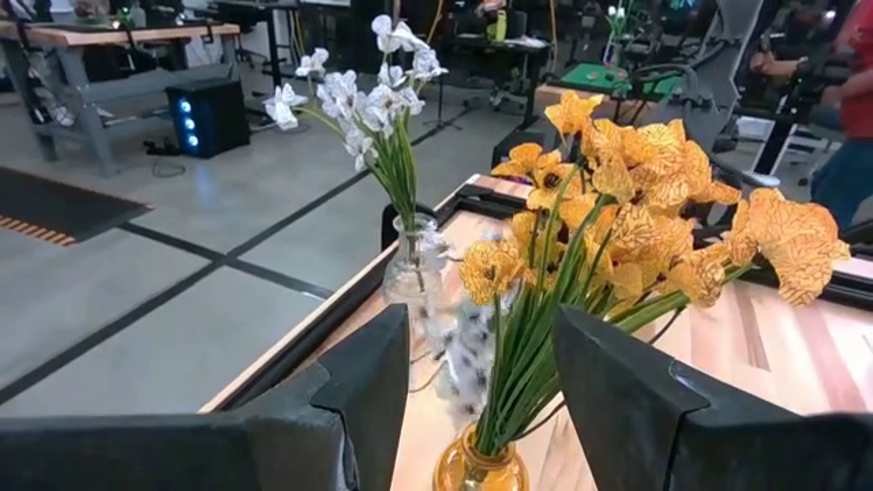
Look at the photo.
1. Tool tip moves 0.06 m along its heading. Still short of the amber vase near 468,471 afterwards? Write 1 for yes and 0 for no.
1
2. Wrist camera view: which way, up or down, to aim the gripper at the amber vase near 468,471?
down
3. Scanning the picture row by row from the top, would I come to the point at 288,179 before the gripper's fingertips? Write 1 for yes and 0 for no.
1
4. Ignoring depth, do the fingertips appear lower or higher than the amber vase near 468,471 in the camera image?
higher
